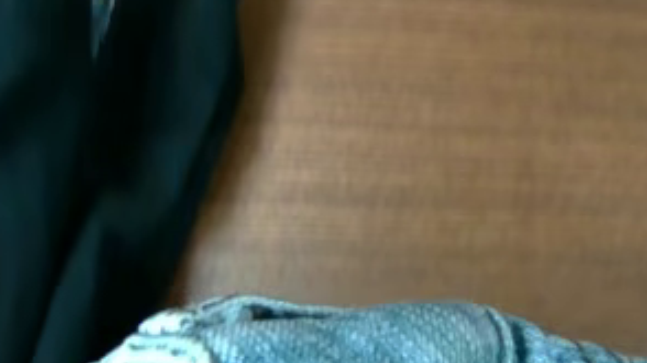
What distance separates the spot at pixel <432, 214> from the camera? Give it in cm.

about 23.2 cm

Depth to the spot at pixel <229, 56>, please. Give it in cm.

about 22.7 cm

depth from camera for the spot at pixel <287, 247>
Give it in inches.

about 9.2 in

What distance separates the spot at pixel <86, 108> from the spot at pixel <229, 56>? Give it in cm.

about 4.5 cm

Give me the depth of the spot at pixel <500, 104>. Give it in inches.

about 9.4 in

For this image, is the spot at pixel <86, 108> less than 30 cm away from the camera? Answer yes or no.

yes

